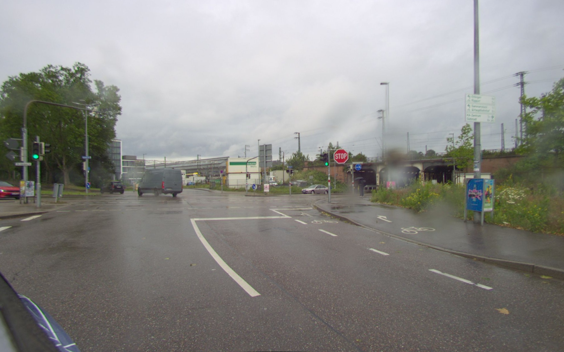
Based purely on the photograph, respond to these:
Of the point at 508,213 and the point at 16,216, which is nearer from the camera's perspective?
the point at 508,213

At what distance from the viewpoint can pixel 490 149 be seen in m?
44.1

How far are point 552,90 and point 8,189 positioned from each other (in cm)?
3473

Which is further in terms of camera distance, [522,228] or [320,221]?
[320,221]

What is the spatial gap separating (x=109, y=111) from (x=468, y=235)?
190 feet

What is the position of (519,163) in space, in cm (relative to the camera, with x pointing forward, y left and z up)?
(4015, -3315, 151)

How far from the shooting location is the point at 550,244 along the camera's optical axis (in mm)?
6581

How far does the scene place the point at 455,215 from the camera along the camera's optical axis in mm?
9522

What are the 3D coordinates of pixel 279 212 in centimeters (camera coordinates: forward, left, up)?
(1269, -10, -159)

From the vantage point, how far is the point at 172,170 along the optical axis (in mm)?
26138

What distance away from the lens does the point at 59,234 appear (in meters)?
7.55

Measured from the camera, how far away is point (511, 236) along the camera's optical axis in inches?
296

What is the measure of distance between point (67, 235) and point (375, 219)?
8.86 m

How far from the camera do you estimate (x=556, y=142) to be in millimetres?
14206

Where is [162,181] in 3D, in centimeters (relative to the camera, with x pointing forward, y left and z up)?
(2608, 1024, -58)

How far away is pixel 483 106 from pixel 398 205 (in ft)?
21.4

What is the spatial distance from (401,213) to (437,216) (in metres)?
2.98

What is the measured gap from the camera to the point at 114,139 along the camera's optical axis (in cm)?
5358

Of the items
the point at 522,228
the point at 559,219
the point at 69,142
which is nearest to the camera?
the point at 559,219

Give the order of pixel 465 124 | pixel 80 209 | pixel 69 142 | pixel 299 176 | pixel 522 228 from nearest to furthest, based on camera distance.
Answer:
1. pixel 522 228
2. pixel 80 209
3. pixel 465 124
4. pixel 69 142
5. pixel 299 176

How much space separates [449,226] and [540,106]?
9305mm

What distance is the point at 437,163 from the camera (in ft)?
161

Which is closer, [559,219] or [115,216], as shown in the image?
[559,219]
